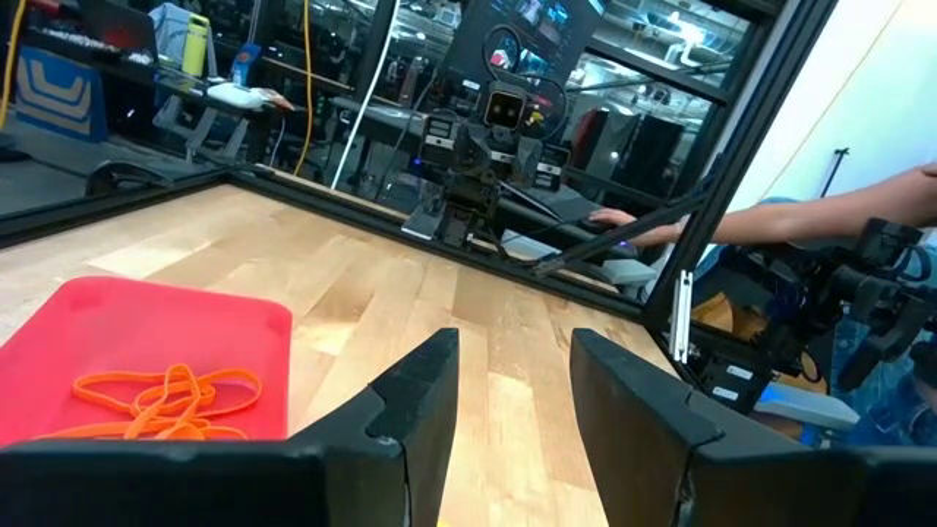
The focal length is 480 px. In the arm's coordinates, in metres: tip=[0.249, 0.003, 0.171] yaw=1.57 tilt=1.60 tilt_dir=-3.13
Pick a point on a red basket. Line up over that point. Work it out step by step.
Red basket: pixel (112, 324)
Where the gripper would land: below the image
Offset right in the image ≈ -0.198 m
Offset up in the image ≈ 0.171 m
Image right, in the arm's axes = (cos(yaw), sin(yaw)) = (cos(1.57), sin(1.57)) = (0.001, 1.000)
Image up, in the arm's axes = (-sin(yaw), cos(yaw)) = (-1.000, 0.001)
Move = offset right * image right + offset up * image up = -0.198 * (0.001, 1.000) + 0.171 * (-1.000, 0.001) = (-0.171, -0.198) m
Target = tip + move = (0.249, 0.003) + (-0.171, -0.198) = (0.078, -0.195) m
Length of the move = sqrt((-0.171)^2 + (-0.198)^2) = 0.262 m
Lined up to begin with (within 0.02 m)? 0.262 >= 0.02, so no
